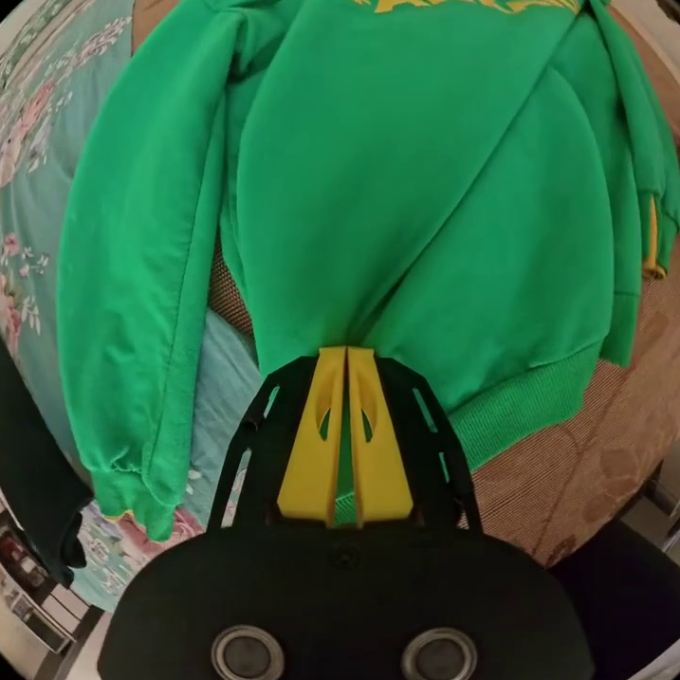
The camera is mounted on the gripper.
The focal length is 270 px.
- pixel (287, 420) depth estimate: 8.4 cm
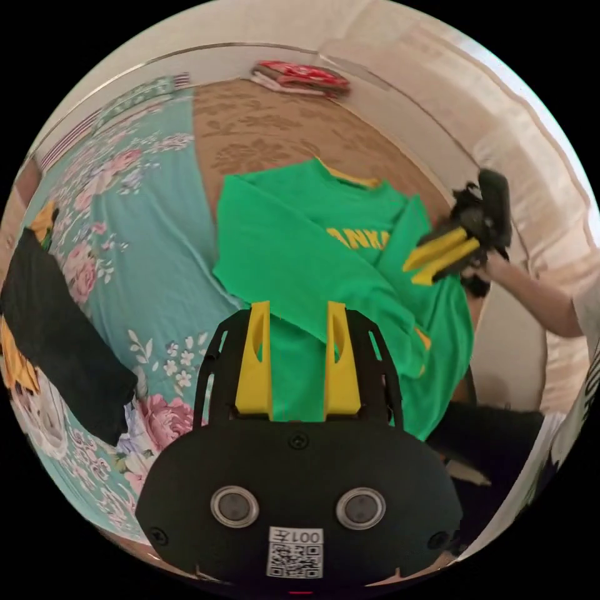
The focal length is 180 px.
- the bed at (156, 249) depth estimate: 22.7 cm
